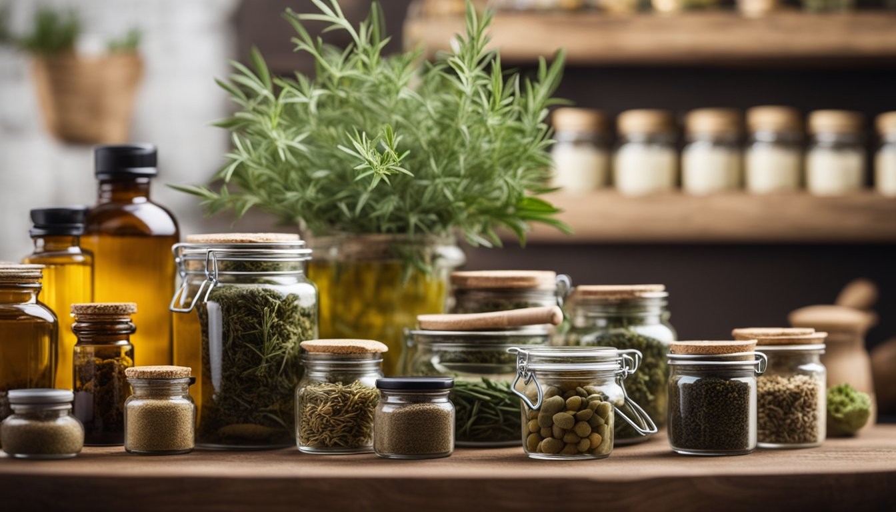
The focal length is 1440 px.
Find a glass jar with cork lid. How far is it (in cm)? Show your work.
Position in the image: (338, 395)
Opposite edges: (327, 453), (349, 340)
Span in pixels = √((349 - 327)² + (453 - 340)²) = 115 px
Physical span ≈ 8.4 cm
Depth = focal length · physical span / span in pixels = 1440 · 8.4 / 115 = 105.2 cm
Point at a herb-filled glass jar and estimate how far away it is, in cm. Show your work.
Position in the image: (247, 334)
Opposite edges: (245, 233), (248, 449)
Span in pixels = √((248 - 245)² + (449 - 233)²) = 216 px
Physical span ≈ 16.0 cm
Depth = focal length · physical span / span in pixels = 1440 · 16.0 / 216 = 106.7 cm
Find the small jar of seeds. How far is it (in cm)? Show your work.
Position in the image: (575, 399)
Opposite edges: (513, 392), (635, 403)
Span in pixels = √((635 - 513)² + (403 - 392)²) = 122 px
Physical span ≈ 8.8 cm
Depth = focal length · physical span / span in pixels = 1440 · 8.8 / 122 = 103.9 cm
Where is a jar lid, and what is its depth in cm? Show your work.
Position in the image: (505, 279)
Opposite edges: (451, 279), (557, 279)
Span in pixels = 557 - 451 = 106 px
Physical span ≈ 8.4 cm
Depth = focal length · physical span / span in pixels = 1440 · 8.4 / 106 = 114.1 cm
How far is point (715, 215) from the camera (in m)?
1.89
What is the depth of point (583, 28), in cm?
192.4
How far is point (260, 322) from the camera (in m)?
1.06
